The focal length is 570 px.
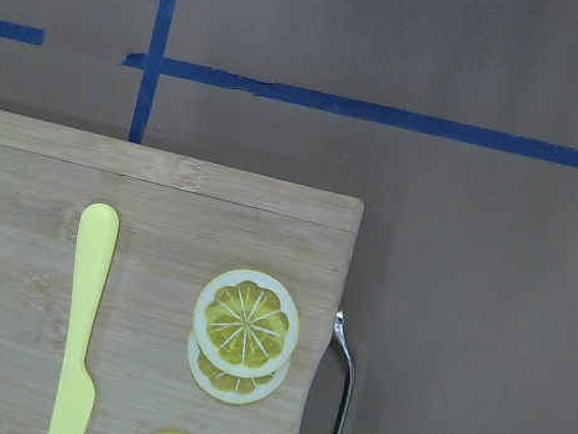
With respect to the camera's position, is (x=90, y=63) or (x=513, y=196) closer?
(x=513, y=196)

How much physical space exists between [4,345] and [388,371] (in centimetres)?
22.9

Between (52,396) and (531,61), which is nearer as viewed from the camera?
(531,61)

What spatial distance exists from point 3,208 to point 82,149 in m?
0.06

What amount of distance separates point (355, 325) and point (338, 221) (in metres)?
0.06

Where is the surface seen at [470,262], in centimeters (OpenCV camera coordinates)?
(10.2, 2.5, 32.6)

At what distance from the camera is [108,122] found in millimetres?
344

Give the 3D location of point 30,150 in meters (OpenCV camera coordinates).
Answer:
(-0.154, -0.039, 0.335)

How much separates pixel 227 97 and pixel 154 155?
5.5 cm

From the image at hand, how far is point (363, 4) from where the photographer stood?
1.068 feet

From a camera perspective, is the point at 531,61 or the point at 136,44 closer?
the point at 531,61

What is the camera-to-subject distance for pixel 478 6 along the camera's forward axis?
1.048 ft

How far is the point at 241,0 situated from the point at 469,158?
0.522ft

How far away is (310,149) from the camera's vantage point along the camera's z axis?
13.07 inches

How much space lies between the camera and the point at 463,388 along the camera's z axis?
1.080 feet

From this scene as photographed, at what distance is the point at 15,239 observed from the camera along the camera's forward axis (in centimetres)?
33.8

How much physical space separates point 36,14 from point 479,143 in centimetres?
27.6

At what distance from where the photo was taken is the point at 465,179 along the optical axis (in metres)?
0.32

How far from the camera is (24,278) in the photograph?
0.34 meters

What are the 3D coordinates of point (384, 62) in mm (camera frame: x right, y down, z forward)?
(54, -88, 326)

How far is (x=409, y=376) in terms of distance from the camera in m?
0.33
